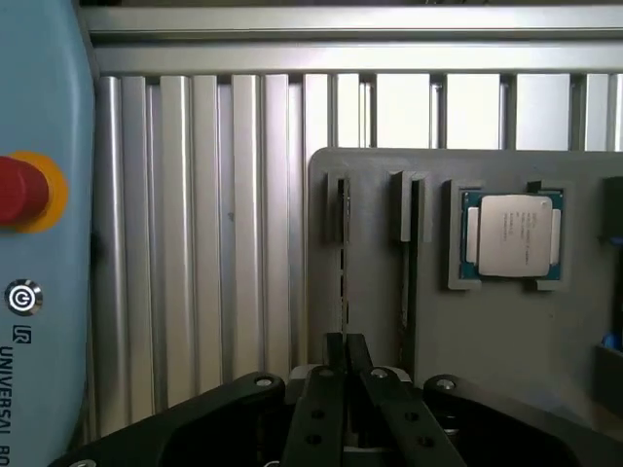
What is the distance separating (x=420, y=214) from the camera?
0.608ft

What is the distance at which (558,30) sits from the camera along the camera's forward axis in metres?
0.212

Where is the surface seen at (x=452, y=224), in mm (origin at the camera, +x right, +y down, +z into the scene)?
(74, -7, 200)

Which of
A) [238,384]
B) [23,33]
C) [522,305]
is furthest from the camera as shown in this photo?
[522,305]

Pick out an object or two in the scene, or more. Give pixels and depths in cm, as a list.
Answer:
- processor (511, 233): 19.7 cm
- grey holder (389, 321): 21.3 cm
- thin flat ram stick (343, 255): 21.2 cm

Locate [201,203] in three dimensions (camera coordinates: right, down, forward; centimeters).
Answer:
(-6.2, -1.9, 21.6)

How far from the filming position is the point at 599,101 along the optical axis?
215 mm

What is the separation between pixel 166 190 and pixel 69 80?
0.224 ft

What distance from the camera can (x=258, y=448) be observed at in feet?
0.330

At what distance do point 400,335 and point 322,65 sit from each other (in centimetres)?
15.6

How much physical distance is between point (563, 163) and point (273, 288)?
17.5 cm

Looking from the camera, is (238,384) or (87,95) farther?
(87,95)

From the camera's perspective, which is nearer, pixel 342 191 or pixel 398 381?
pixel 398 381

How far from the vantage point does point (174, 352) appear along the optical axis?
0.219 m

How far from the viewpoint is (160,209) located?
0.713 feet

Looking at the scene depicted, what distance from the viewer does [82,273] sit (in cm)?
18.2

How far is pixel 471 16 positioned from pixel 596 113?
0.090 meters

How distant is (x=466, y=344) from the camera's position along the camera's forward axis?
213 mm
